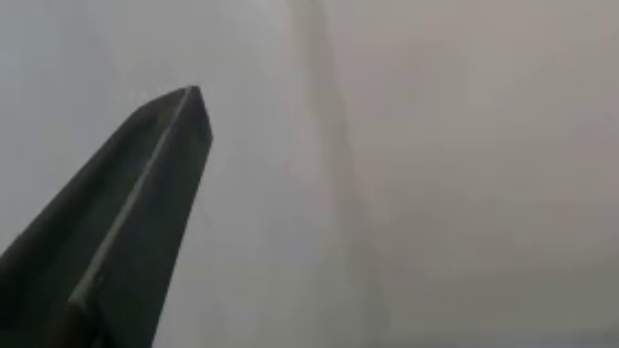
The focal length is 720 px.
Query: As seen in the photo, which lies farther from the camera: the surface at column 587, row 12 or the surface at column 507, row 221?
Result: The surface at column 507, row 221
Query: The surface at column 448, row 69 — depth (cm)?
Result: 51 cm
Query: Distance of the surface at column 448, row 69 relative to the surface at column 492, row 75 (cm)?
Result: 3 cm
